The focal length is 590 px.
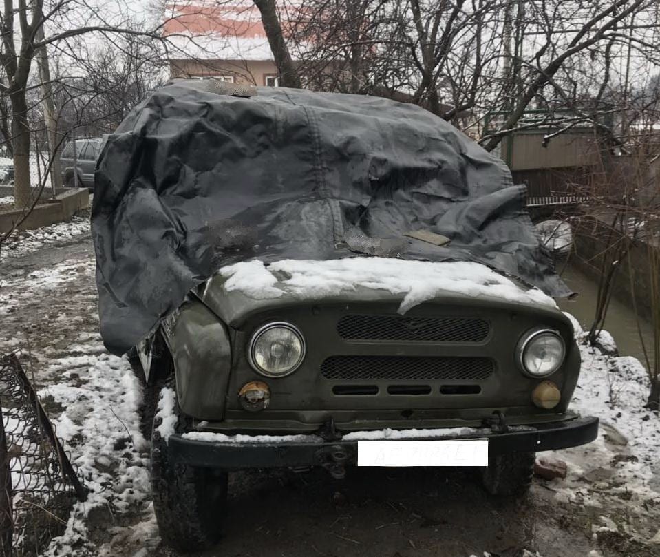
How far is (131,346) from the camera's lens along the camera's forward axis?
2623 mm

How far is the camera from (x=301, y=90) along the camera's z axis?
160 inches

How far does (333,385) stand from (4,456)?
1274mm

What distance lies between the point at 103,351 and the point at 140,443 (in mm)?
1737

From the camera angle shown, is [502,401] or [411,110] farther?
[411,110]

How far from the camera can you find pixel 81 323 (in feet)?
19.5

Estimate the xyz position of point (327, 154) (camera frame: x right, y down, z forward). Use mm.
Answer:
(-16, -718, 3441)

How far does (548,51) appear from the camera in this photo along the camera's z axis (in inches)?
303

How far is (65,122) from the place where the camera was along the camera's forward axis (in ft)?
19.8

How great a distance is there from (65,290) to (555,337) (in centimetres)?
636

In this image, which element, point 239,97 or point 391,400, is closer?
point 391,400

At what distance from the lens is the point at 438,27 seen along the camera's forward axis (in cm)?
757

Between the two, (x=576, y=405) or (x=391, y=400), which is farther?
(x=576, y=405)

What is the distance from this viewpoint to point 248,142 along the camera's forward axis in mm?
3406

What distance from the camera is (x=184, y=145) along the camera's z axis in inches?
132

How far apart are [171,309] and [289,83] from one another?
6968 millimetres

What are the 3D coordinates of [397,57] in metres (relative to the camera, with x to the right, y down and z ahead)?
(0.91, -2.97, 7.97)

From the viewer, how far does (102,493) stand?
3.09 meters

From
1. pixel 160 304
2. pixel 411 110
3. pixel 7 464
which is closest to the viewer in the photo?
pixel 7 464

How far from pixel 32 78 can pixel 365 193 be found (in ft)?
72.3

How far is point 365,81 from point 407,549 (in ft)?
22.6

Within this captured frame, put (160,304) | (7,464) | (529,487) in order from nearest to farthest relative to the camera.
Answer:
(7,464), (160,304), (529,487)

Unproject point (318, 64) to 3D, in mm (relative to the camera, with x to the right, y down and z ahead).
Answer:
(-163, -2984, 8273)
